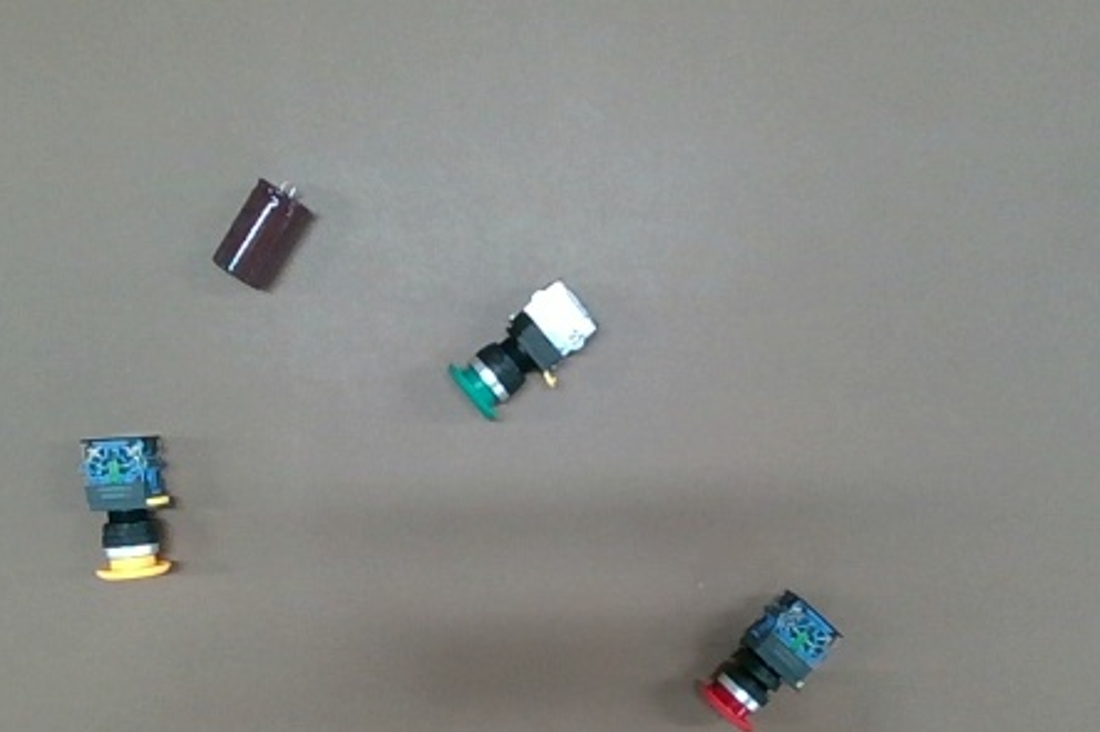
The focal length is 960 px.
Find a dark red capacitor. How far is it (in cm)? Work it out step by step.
Position in the image: (256, 246)
Endpoints: (238, 276), (291, 189)
Size in pixels = sqrt((291 - 238)^2 + (276 - 189)^2) = 102 px
Real size ≈ 5.3 cm
Depth = focal length * real size / size in pixels = 960 * 5.3 / 102 = 49.9 cm
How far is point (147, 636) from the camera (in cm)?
56.1
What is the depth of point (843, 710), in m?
0.565
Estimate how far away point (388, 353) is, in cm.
53.4
